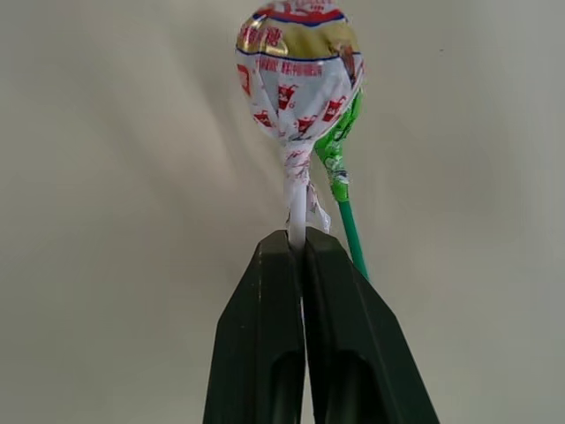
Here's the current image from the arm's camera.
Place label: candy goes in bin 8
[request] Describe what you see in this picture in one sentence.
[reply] Dark gripper fingers are at the white stick of a lollipop in a white, red and gold wrapper, with a green-wrapped one on a green stick partly behind it, against a plain pale background.
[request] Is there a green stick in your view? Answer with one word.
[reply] Yes
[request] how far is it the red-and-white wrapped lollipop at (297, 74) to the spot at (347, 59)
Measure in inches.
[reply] 0.5 inches
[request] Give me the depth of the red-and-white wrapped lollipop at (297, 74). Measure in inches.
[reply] 3.2 inches
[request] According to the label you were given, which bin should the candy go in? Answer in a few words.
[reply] Bin 8
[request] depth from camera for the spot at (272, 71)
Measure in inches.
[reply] 3.2 inches
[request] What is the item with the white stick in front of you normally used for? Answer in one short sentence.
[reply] It is a sweet that people lick or suck on.
